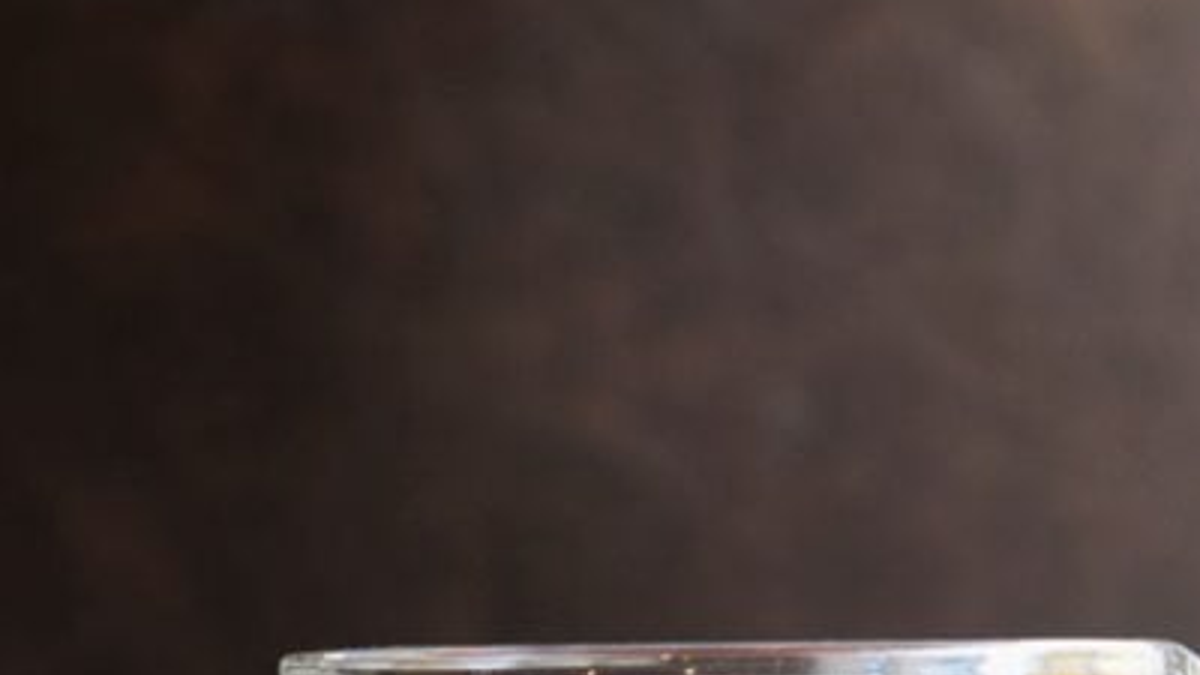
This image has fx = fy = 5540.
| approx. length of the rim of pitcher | 8.5 centimetres |
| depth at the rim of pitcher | 52.3 centimetres |
